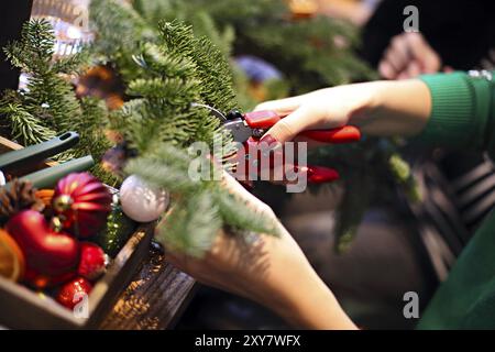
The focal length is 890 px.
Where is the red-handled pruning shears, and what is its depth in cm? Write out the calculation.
Pixel: (267, 119)
Endpoints: (195, 106), (360, 139)
Size in pixels = √((360 - 195)² + (139 - 106)²) = 168 px
Actual size ≈ 18.9 cm
Depth = focal length × actual size / size in pixels = 890 × 18.9 / 168 = 100.1 cm
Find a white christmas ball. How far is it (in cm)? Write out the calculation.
Pixel: (142, 200)
Endpoints: (120, 187), (163, 211)
Size in pixels = √((163 - 120)² + (211 - 187)²) = 49 px
Actual size ≈ 5.0 cm
Depth = focal length × actual size / size in pixels = 890 × 5.0 / 49 = 90.8 cm
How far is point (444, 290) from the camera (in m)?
1.25
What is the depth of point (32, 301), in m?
0.81
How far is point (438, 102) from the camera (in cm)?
122.2
